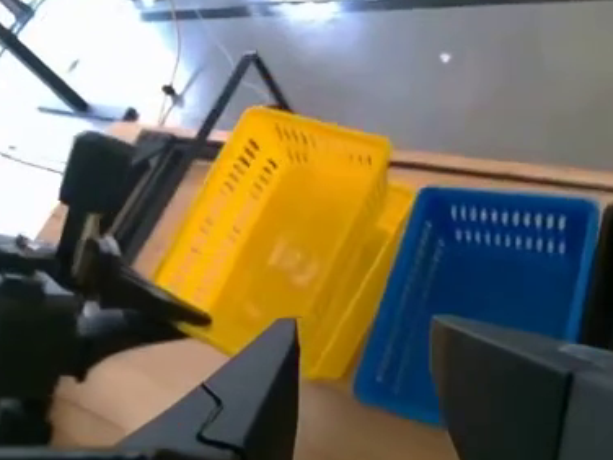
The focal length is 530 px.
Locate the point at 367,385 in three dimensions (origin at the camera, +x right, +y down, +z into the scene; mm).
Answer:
(37, 95, 319)

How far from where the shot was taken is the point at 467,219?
0.38 meters

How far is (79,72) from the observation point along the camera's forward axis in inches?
111.66

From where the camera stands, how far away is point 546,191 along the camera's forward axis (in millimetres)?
425

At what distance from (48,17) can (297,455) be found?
11.356 ft

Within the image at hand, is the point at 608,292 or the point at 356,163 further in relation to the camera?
the point at 356,163

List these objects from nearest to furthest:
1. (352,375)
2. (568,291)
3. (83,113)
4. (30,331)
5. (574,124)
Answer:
(30,331) → (568,291) → (352,375) → (574,124) → (83,113)

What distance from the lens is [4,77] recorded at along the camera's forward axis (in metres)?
2.90

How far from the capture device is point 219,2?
2589mm

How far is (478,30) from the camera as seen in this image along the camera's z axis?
1778 millimetres

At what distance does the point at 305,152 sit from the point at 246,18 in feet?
7.00

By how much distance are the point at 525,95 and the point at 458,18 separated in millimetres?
459

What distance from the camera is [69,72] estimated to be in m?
2.87

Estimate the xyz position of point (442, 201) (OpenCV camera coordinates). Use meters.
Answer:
(0.095, -0.020, 0.369)

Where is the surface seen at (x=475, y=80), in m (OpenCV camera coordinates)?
(0.532, -0.469, 1.669)

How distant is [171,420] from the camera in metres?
0.07

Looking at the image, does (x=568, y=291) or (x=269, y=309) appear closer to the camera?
(x=568, y=291)

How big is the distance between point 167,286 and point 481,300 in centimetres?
24.8

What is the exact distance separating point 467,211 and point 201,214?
219mm

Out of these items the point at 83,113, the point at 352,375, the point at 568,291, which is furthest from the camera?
the point at 83,113

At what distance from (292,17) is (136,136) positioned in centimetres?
174.2

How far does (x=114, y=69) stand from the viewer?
269.6 cm

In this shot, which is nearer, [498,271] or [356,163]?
[498,271]
